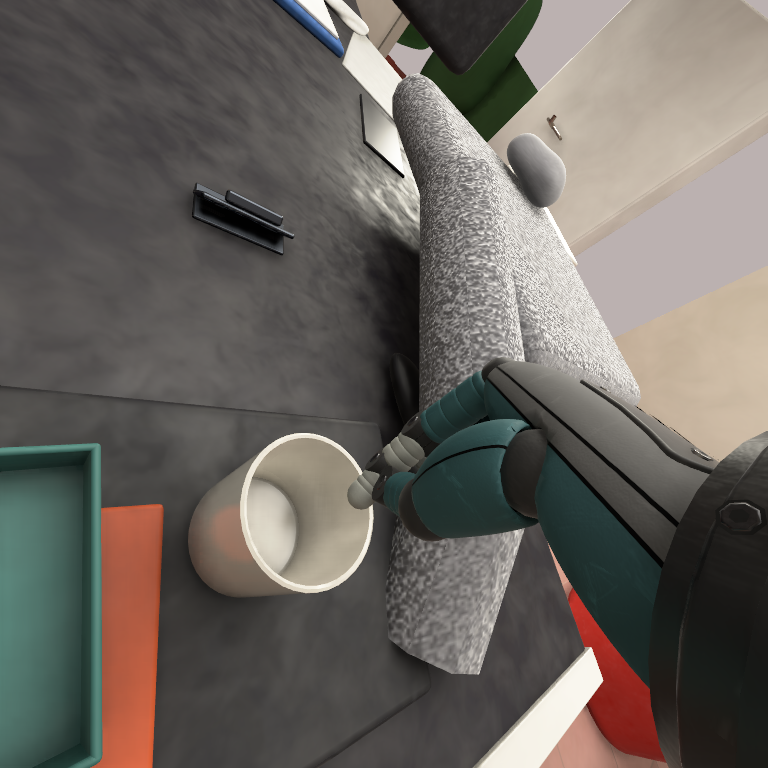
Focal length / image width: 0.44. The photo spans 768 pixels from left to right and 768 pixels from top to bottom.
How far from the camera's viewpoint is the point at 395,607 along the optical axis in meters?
0.297

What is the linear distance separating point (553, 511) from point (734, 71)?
3.730 m

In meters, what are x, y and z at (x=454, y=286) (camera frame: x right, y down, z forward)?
(0.079, -0.109, 0.405)

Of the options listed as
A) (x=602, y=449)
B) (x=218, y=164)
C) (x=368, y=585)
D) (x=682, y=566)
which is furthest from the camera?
(x=218, y=164)

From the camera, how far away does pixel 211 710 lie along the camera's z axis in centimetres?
19.9

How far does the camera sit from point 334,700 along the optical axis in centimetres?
24.3

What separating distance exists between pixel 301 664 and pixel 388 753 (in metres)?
0.111

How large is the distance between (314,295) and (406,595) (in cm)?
33.1

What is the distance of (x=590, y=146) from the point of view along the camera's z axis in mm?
2892

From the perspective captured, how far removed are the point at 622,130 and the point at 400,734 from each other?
12.299ft

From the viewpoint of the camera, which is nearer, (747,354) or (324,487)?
(324,487)

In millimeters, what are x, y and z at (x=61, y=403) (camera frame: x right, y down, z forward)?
(-190, 11, 212)

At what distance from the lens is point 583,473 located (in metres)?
0.061

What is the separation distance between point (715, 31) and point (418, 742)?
4.019 metres

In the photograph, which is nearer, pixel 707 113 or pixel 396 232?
pixel 396 232

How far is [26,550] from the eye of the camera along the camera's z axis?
0.556 ft

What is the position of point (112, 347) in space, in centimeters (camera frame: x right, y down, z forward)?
(-19.6, -2.6, 26.1)

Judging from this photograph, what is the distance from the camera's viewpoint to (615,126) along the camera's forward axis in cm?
277.5

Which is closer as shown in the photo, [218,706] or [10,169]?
[218,706]

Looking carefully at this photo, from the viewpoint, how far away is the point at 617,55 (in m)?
2.842

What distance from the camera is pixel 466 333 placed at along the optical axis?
0.372 metres

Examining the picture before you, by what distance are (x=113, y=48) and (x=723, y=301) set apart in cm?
326.9

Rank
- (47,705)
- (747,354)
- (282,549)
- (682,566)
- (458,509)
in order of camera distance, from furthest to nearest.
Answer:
(747,354)
(282,549)
(47,705)
(458,509)
(682,566)
